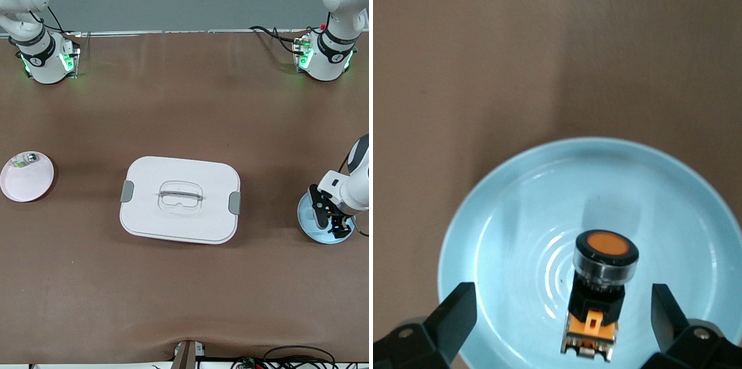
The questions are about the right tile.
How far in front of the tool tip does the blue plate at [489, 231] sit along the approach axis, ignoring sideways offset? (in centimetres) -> 2.3
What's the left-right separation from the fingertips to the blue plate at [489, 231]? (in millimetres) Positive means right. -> -48
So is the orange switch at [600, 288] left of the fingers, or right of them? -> right
